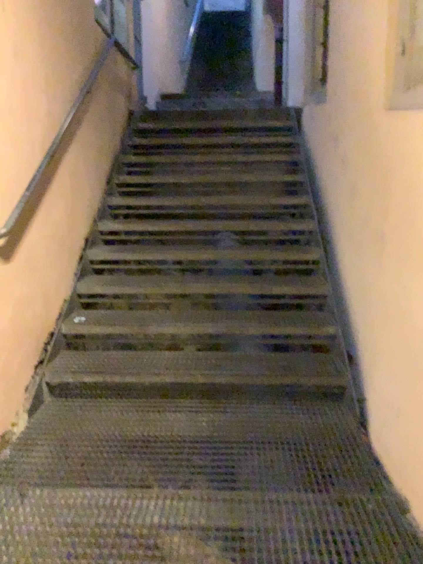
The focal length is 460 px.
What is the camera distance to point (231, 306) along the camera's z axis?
10.8 feet

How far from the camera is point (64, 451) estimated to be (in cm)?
204

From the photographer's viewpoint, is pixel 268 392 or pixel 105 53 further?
pixel 105 53

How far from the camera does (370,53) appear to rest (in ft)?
8.14

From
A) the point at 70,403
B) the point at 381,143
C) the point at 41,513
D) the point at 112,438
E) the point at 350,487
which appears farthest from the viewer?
the point at 70,403

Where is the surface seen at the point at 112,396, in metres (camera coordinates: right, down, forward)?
(-0.54, 0.67, 2.56)

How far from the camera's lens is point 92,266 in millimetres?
3256

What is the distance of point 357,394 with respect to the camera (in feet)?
8.07

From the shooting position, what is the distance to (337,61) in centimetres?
331

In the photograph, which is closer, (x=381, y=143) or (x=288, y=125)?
(x=381, y=143)

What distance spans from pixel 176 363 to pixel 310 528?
1.19m

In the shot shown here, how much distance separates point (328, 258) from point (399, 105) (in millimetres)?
1455

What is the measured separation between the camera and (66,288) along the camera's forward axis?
9.63ft

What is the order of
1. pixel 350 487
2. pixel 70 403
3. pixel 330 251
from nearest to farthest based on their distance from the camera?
1. pixel 350 487
2. pixel 70 403
3. pixel 330 251

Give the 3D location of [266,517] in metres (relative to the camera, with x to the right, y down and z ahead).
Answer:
(0.20, 0.86, 1.66)

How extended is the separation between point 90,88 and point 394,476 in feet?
10.6

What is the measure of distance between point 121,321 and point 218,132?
102 inches

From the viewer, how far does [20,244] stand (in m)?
2.32

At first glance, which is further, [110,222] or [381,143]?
[110,222]

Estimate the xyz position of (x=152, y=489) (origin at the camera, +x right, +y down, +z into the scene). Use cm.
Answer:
(-23, 83, 181)

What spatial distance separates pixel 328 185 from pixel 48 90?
2.03m

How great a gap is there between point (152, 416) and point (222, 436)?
40 cm

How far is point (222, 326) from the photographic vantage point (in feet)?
8.96
